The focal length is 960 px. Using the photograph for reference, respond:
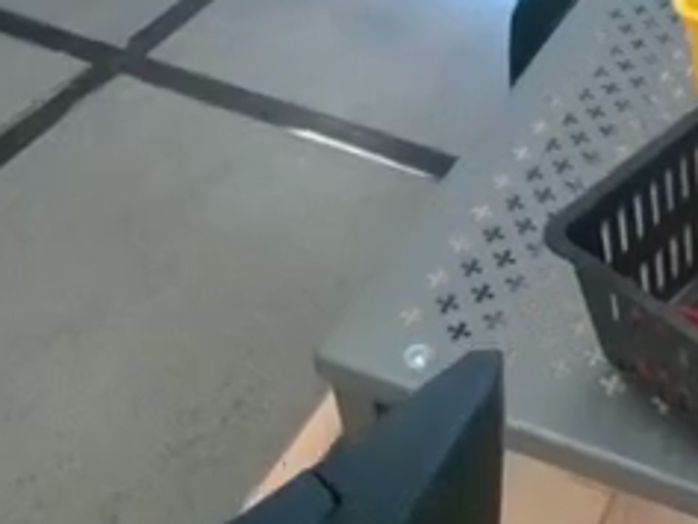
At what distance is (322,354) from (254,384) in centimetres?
127.2

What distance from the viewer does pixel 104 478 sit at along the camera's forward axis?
147.3cm

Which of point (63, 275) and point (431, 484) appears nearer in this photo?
point (431, 484)

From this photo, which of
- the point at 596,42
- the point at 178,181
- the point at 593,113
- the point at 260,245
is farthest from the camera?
the point at 178,181

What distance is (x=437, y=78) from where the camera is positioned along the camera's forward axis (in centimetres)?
201.0

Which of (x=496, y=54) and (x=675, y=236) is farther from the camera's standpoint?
(x=496, y=54)

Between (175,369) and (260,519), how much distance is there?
5.068 ft

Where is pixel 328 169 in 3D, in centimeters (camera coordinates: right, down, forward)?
(-3.1, -17.7, 185.6)

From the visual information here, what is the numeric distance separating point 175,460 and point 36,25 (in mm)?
1278

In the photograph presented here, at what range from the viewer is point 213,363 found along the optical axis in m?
1.584

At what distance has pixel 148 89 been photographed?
211.4cm

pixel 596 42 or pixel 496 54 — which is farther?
pixel 496 54

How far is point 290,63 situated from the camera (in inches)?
83.40

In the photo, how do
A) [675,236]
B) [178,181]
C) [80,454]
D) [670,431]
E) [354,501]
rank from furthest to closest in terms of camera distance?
[178,181]
[80,454]
[675,236]
[670,431]
[354,501]

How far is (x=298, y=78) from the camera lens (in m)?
2.071

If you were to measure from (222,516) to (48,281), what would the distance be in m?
0.590

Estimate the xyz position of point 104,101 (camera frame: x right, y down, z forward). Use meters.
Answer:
(-0.482, -0.332, 2.100)

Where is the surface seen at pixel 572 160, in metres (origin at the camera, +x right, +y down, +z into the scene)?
(0.078, -0.035, 0.324)

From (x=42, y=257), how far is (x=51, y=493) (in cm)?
48.8

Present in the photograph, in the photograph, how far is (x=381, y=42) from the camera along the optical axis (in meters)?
2.120

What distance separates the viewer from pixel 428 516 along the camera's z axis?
7.1 cm

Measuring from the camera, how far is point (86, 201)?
6.213ft

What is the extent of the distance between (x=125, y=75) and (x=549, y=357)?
200.3 cm
